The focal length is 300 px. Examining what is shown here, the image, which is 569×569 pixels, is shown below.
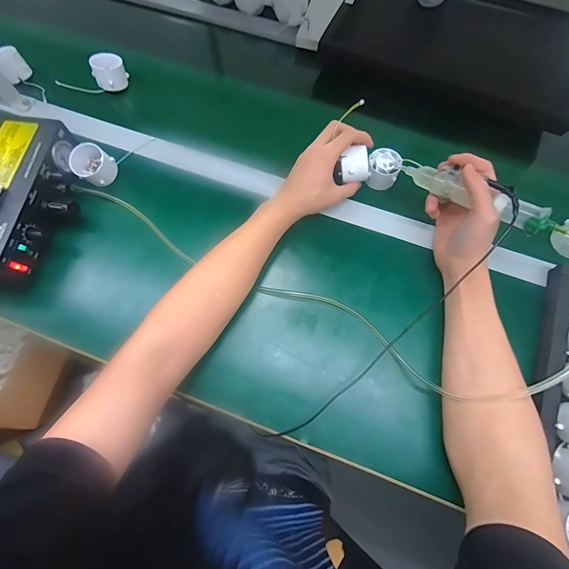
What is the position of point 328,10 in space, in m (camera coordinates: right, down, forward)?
(0.083, -0.514, 0.557)

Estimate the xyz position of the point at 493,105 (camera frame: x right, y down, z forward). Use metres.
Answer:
(0.373, -0.319, 0.530)

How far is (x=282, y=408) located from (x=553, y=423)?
309mm

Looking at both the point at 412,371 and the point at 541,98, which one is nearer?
the point at 412,371

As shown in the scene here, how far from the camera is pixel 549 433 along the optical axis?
33.3cm

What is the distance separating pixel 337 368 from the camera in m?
0.38

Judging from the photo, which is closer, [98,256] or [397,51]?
[98,256]

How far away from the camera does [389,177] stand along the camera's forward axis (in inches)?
17.57

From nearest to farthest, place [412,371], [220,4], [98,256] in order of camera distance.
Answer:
[412,371]
[98,256]
[220,4]

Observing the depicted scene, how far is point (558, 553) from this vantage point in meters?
0.23

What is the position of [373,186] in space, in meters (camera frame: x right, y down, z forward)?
(0.139, -0.154, 0.467)

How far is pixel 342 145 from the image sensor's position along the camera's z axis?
39.8cm

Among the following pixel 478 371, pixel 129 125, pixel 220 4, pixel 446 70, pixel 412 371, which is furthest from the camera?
pixel 129 125

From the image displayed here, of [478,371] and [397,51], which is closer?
[478,371]

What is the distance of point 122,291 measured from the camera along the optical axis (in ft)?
1.72

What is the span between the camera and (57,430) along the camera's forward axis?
0.820 feet

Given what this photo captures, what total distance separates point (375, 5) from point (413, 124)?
228 millimetres

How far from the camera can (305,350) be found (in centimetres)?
39.0

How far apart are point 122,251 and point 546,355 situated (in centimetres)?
61.9

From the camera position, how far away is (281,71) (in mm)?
674

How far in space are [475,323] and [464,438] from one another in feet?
0.41

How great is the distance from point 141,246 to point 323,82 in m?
0.47

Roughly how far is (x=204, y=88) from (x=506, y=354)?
31.65 inches
